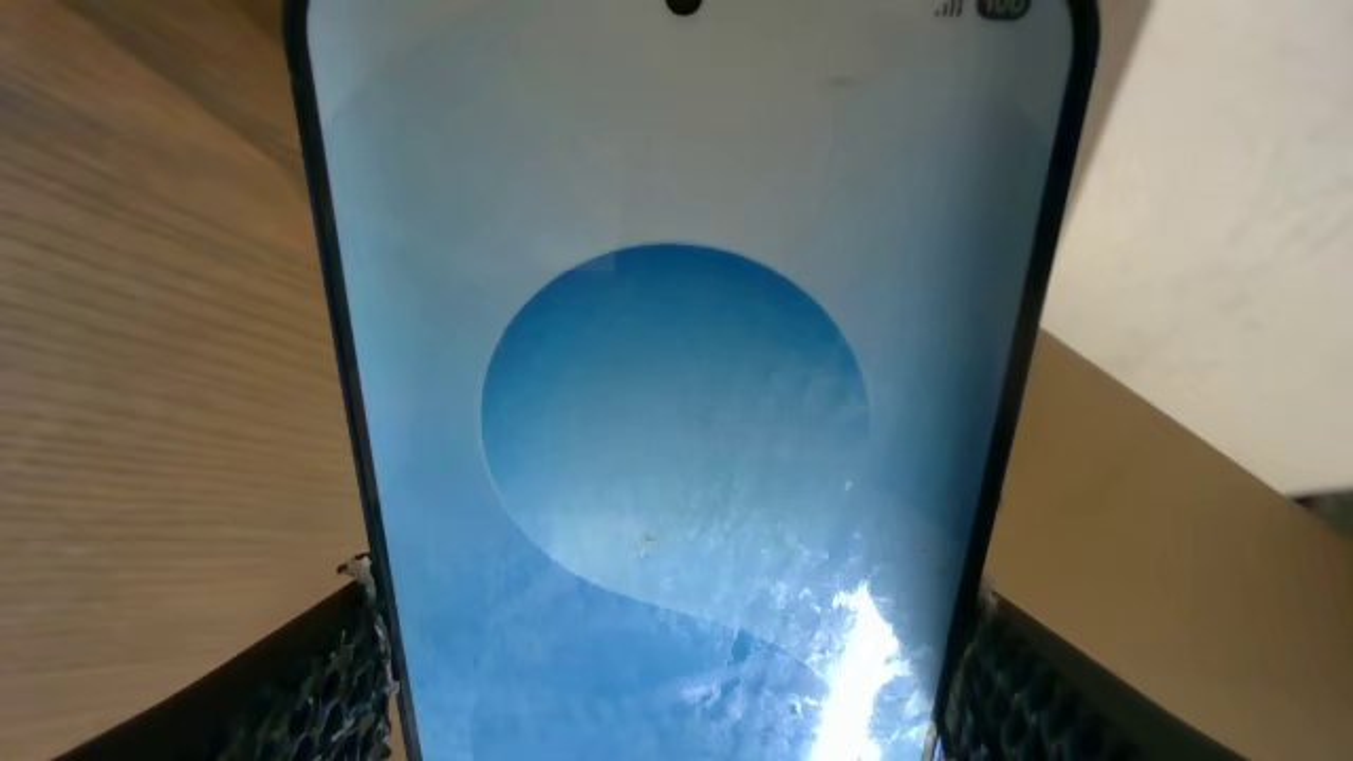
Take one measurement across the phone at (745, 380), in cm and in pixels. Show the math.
Actual span ≈ 7.6 cm
Endpoints: (343, 380), (1022, 380)
Apparent span = 1022 - 343 = 679 px
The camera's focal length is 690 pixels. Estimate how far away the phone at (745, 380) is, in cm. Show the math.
Distance from the camera = focal length × actual span / apparent span = 690 × 7.6 / 679 = 7.7 cm
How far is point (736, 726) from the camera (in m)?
0.093
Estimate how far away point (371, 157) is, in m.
0.070
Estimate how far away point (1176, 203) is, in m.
0.526
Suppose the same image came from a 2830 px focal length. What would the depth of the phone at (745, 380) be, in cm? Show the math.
Distance from the camera = focal length × actual span / apparent span = 2830 × 7.6 / 679 = 31.7 cm
